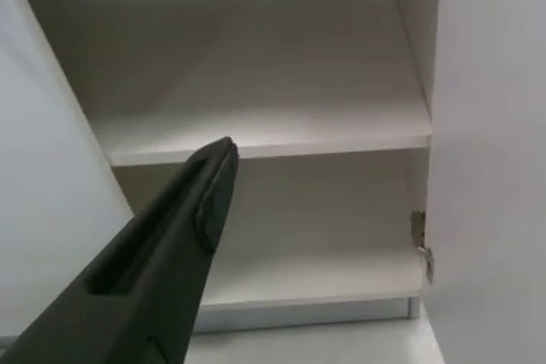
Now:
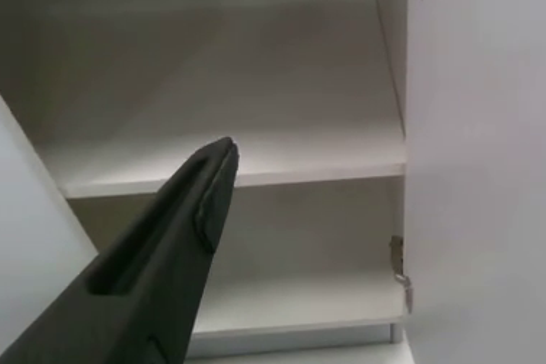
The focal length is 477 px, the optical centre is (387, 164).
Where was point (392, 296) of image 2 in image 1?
[412, 270]
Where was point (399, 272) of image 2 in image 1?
[420, 244]
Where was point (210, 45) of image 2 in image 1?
[238, 30]
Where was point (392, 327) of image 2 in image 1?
[410, 301]
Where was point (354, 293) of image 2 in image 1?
[374, 269]
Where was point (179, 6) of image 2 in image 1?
out of view
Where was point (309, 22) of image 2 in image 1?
[332, 9]
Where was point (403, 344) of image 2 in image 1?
[422, 320]
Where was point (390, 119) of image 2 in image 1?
[414, 96]
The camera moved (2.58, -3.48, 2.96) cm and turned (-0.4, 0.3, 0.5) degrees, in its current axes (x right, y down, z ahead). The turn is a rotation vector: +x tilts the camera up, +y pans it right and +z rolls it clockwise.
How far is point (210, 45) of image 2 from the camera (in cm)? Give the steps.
Match in image 1: (238, 30)
Lens distortion: small
Without the rotation = (238, 30) rotated by (0.4, -0.3, -0.5) degrees = (234, 27)
Disparity in x = 234 - 210 = 24 px
Pixels from centre = 234 - 387 = -153 px
Depth = (focal length * move right - pixels from centre * move ahead) / disparity = (477 * 2.58 - (-153) * 2.96) / 24 = (1230.66 - (-452.88)) / 24 = 1683.54 / 24 = 70.1 cm
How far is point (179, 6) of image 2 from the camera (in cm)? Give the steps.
Match in image 1: out of view, so can't triangulate
Estimated depth ~ 76.3 cm
